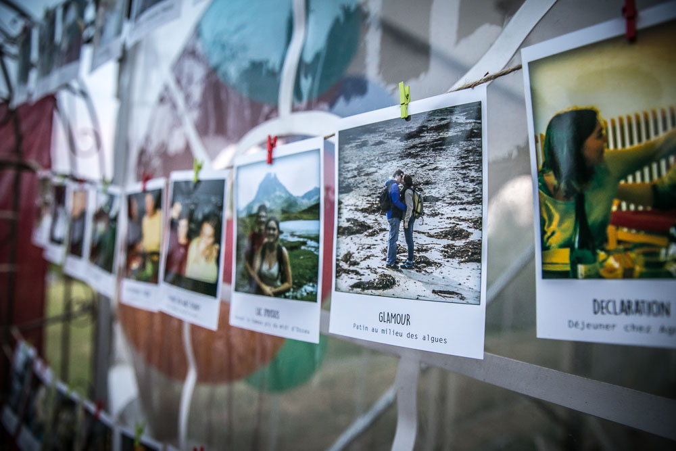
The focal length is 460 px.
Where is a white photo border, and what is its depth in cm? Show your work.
Position in the image: (418, 310)
Edge pixels: (409, 347), (424, 99)
Size in the image = √((424 - 409)² + (347 - 99)²) = 248 px
Actual size ≈ 15.3 cm
Depth = focal length × actual size / size in the image = 460 × 15.3 / 248 = 28.4 cm
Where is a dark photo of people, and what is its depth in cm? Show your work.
Position in the image: (195, 235)
Edge pixels: (192, 291), (199, 181)
Size in the image = √((199 - 192)² + (291 - 181)²) = 110 px
Actual size ≈ 10.3 cm
Depth = focal length × actual size / size in the image = 460 × 10.3 / 110 = 43.1 cm
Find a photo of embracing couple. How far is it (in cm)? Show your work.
Position in the image: (412, 205)
Edge pixels: (401, 297), (424, 112)
Size in the image = √((424 - 401)² + (297 - 112)²) = 186 px
Actual size ≈ 11.8 cm
Depth = focal length × actual size / size in the image = 460 × 11.8 / 186 = 29.2 cm
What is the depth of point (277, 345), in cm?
40.0
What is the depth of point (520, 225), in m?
0.29
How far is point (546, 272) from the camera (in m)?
0.25
